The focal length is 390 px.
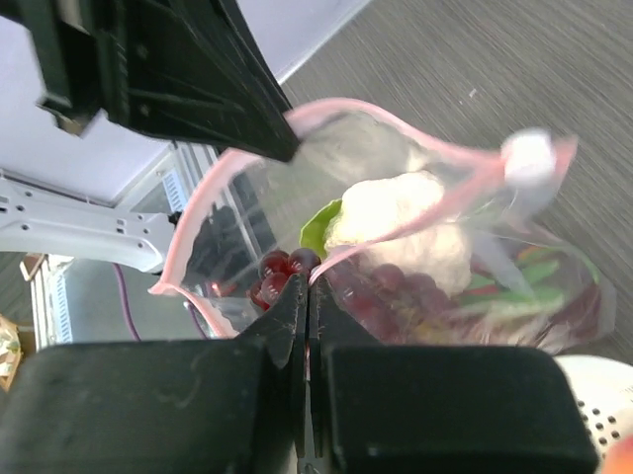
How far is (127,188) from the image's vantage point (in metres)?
0.786

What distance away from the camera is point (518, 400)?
0.032m

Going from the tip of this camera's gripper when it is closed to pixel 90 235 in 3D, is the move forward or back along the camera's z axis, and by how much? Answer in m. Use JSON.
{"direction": "forward", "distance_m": 0.250}

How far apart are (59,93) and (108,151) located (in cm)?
64.2

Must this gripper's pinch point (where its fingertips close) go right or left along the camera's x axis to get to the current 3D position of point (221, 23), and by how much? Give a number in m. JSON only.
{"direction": "left", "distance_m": 0.035}

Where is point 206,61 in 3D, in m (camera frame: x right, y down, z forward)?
(-0.044, -0.069, 0.151)

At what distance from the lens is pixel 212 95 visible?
166 millimetres

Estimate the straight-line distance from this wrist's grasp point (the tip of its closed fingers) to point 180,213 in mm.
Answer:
407

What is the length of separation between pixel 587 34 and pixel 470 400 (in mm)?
551

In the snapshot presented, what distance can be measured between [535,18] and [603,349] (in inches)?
15.21

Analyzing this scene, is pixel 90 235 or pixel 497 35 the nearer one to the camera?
pixel 90 235

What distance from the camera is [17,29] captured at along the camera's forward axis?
49.7 cm

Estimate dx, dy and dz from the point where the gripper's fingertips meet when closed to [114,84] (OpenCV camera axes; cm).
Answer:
(-7.8, -7.8, 0.3)

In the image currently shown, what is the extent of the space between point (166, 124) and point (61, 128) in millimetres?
42

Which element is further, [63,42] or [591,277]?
[591,277]

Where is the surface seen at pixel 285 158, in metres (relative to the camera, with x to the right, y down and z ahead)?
(-0.016, -0.039, 0.194)

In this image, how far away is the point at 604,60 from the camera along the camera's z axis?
41.8cm

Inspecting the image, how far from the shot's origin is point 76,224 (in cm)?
39.1

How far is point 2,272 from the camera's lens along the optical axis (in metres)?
1.158

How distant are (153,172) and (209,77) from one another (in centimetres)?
67.3

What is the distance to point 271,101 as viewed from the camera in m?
0.175

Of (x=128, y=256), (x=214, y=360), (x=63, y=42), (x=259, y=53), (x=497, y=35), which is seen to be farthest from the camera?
(x=497, y=35)

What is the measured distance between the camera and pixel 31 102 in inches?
22.66

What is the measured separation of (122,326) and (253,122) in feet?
2.200

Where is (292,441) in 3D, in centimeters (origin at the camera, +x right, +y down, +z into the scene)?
(-0.5, 4.0, 7.4)

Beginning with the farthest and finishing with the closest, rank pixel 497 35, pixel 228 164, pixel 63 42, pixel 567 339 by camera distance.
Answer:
pixel 497 35 > pixel 567 339 > pixel 228 164 > pixel 63 42

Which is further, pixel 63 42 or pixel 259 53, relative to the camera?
pixel 259 53
